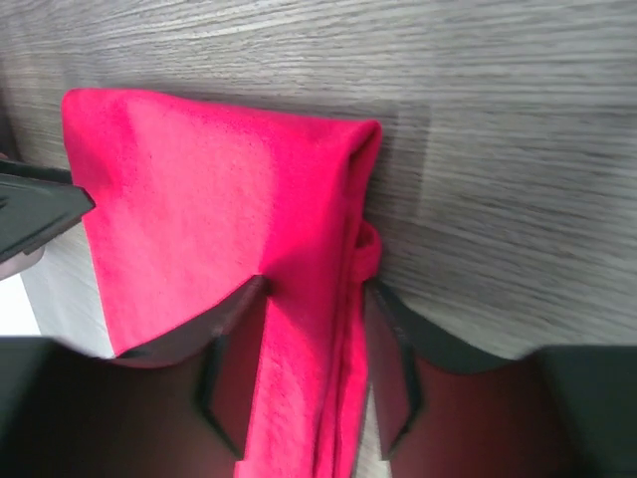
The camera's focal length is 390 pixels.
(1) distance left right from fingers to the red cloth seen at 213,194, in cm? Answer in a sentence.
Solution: Measured sideways from the fingers, the position of the red cloth seen at 213,194 is 4.2 centimeters to the left.
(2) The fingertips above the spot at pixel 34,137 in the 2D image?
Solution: No.
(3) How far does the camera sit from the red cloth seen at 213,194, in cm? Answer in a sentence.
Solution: The depth of the red cloth seen at 213,194 is 16.4 centimeters.
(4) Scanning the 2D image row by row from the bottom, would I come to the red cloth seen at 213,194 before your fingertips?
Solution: No.
